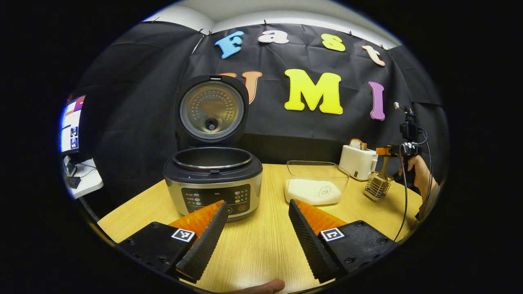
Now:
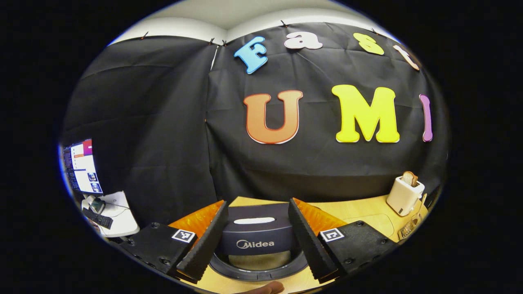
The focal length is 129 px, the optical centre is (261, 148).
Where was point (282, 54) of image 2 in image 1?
[254, 46]
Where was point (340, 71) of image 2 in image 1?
[296, 60]
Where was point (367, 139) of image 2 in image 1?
[312, 108]
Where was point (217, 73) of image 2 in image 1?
[196, 56]
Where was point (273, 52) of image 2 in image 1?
[247, 44]
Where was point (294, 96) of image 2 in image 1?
[254, 75]
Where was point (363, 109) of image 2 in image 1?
[308, 87]
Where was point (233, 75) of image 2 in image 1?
[209, 58]
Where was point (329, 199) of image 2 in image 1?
[281, 158]
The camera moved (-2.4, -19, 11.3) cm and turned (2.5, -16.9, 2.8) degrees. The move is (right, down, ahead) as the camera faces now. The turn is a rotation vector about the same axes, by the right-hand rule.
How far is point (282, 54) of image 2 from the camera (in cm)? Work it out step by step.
Match in image 1: (254, 46)
Lens distortion: too large to triangulate
Depth ≈ 53.9 cm
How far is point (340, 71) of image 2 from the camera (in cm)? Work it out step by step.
Match in image 1: (296, 60)
Lens distortion: too large to triangulate
Depth ≈ 41.6 cm
